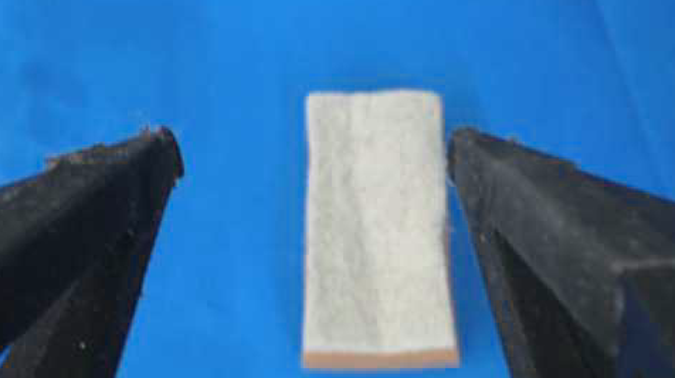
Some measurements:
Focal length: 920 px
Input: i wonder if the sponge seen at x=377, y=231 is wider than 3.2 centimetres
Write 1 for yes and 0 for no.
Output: 1
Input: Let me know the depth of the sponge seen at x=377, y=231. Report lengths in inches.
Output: ~13.7 inches.
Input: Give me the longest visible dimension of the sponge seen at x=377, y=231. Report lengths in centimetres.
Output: ~10.8 centimetres.
